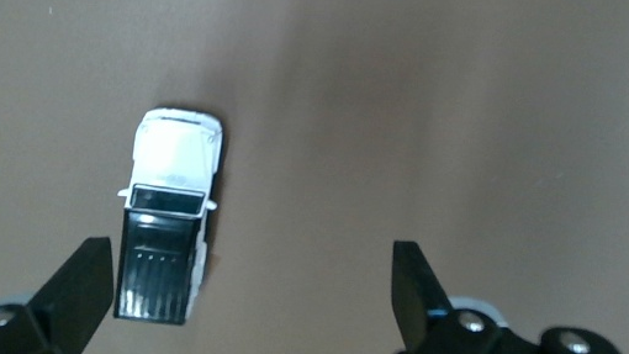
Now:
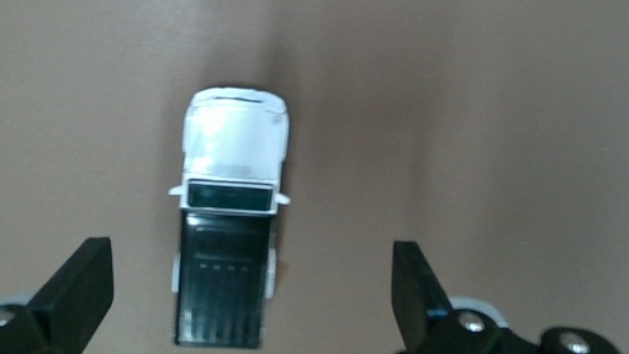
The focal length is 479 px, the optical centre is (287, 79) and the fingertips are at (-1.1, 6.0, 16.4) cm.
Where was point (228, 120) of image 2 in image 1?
[170, 138]
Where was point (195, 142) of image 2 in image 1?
[142, 154]
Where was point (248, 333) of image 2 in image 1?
[175, 312]
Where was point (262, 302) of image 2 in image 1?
[189, 287]
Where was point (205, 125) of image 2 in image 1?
[151, 141]
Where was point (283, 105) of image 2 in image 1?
[218, 126]
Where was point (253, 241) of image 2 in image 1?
[182, 237]
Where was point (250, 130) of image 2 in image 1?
[188, 146]
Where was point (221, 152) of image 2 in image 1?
[162, 163]
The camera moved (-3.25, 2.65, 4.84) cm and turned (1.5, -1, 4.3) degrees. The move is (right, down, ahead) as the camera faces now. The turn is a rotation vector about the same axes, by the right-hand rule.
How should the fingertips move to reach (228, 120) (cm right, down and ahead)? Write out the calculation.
Same point in image 1: (170, 138)
Lens distortion: small
With the camera's turn undone = (170, 138) rotated by (-1.5, 1, -4.3) degrees = (184, 159)
Shift in x = 184 - 228 = -44 px
Pixels from centre = 184 - 287 = -103 px
Depth = (focal length * move right - pixels from centre * move ahead) / shift = (479 * (-3.25) - (-103) * 4.84) / (-44) = (-1556.75 - (-498.52)) / (-44) = -1058.23 / (-44) = 24.1 cm
Right of the camera = (x - centre x) * depth / focal length = (228 - 287) * 24.1 / 479 = -3.0 cm
Down from the camera = (y - centre y) * depth / focal length = (120 - 79) * 24.1 / 479 = 2.1 cm
From the fingertips = (right, down, depth) - fingertips = (-3.0, 2.1, 24.1) - (-1.1, 6.0, 16.4) = (-1.9, -3.9, 7.7) cm
Would the fingertips close on that exact spot? no
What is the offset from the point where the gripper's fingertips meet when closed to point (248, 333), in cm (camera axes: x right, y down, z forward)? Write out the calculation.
Same point in image 1: (175, 312)
Lens distortion: small
With the camera's turn undone = (175, 312) rotated by (-1.5, 1, -4.3) degrees = (201, 334)
Shift in x = 201 - 248 = -47 px
Pixels from centre = 201 - 287 = -86 px
Depth = (focal length * move right - pixels from centre * move ahead) / shift = (479 * (-3.25) - (-86) * 4.84) / (-47) = (-1556.75 - (-416.24)) / (-47) = -1140.51 / (-47) = 24.3 cm
Right of the camera = (x - centre x) * depth / focal length = (248 - 287) * 24.3 / 479 = -2.0 cm
Down from the camera = (y - centre y) * depth / focal length = (333 - 79) * 24.3 / 479 = 12.9 cm
From the fingertips = (right, down, depth) - fingertips = (-2.0, 12.9, 24.3) - (-1.1, 6.0, 16.4) = (-0.9, 6.9, 7.9) cm
Would the fingertips close on that exact spot? no
